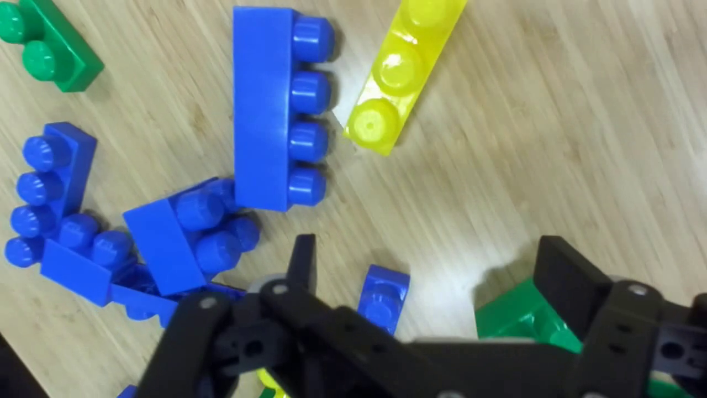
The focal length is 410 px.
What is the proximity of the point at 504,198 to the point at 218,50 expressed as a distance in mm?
223

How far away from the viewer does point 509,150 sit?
263mm

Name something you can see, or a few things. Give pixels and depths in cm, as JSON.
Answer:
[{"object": "yellow block", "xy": [406, 78], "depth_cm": 21.3}, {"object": "long blue block", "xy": [263, 111], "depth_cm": 26.1}]

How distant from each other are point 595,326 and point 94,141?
362mm

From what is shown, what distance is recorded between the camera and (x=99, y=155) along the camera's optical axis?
33.4 centimetres

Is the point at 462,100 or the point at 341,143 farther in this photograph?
the point at 341,143

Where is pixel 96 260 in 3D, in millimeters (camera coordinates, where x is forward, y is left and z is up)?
(331, 209, -48)

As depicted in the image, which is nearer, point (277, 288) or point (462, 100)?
point (277, 288)

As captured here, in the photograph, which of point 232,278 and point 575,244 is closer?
point 575,244

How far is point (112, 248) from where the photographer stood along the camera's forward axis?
1.080 ft

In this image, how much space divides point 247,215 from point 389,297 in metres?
0.131

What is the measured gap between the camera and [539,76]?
0.246 metres

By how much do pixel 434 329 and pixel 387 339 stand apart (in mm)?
245

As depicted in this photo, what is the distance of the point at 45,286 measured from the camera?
39.4 cm

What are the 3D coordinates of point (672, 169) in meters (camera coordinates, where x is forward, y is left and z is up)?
(0.247, -0.194, 0.019)

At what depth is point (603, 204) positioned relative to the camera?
261 mm

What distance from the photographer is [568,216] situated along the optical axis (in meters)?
0.268

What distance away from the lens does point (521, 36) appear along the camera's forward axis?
0.791 feet
